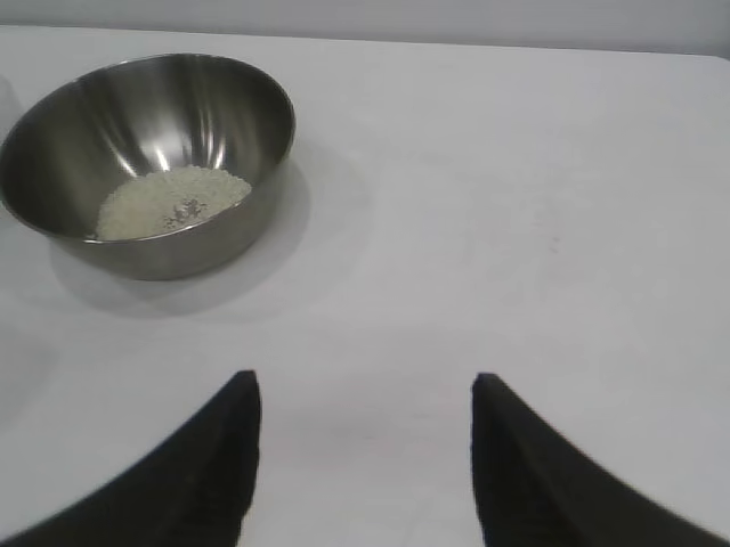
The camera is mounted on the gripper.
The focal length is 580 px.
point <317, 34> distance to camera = 72.8 centimetres.
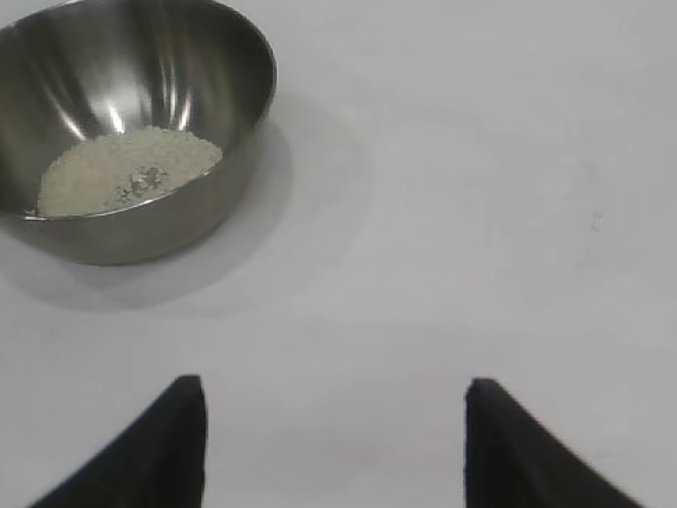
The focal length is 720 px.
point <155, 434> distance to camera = 9.8 centimetres.
